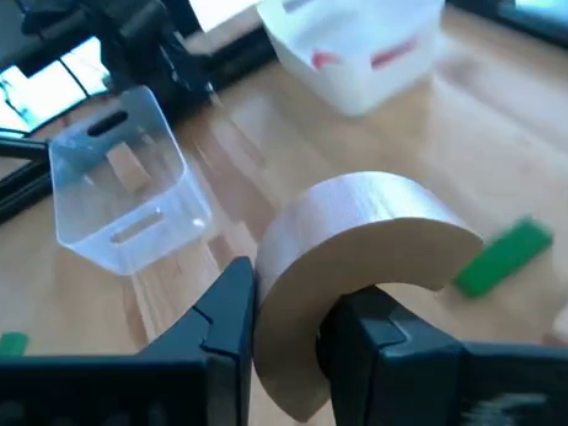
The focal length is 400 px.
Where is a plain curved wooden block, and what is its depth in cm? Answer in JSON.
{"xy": [366, 233], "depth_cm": 7.8}
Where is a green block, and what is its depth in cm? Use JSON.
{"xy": [525, 240], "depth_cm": 29.5}
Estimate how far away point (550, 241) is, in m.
0.29
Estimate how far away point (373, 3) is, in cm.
50.2
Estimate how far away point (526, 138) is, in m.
0.36
